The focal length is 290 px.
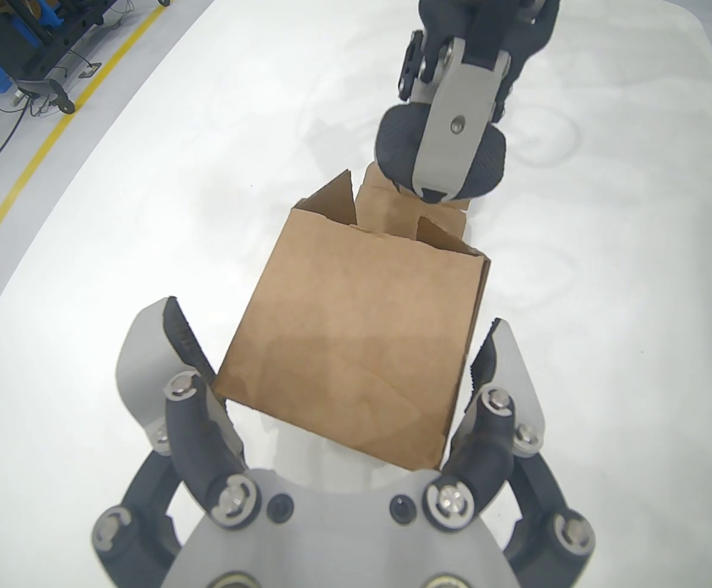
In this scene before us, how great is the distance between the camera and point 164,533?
0.064 metres

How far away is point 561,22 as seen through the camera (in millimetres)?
288

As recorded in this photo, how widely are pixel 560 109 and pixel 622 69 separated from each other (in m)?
0.100

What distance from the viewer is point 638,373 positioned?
165 millimetres

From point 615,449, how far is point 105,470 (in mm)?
302

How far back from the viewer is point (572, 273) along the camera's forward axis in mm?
190

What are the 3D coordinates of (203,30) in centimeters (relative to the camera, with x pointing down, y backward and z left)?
(-31.1, -32.1, 17.9)

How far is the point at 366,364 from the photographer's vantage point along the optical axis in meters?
0.095

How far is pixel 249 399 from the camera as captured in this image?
3.66 inches

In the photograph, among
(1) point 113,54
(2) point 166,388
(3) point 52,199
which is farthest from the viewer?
(1) point 113,54

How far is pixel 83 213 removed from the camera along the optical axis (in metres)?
0.234

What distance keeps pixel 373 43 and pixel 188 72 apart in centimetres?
19.6

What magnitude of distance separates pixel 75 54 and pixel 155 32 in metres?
0.638

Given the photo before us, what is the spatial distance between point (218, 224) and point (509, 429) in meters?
0.227

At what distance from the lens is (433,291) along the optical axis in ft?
0.344

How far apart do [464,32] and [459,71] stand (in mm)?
14

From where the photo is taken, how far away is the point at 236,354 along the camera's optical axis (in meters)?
0.098

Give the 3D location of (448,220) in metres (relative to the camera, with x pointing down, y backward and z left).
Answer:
(-0.049, -0.196, -0.062)

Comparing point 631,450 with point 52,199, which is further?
point 52,199

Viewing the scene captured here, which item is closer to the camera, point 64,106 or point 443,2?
point 443,2

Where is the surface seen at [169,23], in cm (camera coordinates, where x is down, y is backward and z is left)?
(-159.2, -156.4, 109.2)

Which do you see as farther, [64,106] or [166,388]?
[64,106]

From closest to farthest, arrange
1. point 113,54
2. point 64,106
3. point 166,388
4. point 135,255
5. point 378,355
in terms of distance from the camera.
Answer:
point 166,388 → point 378,355 → point 135,255 → point 64,106 → point 113,54
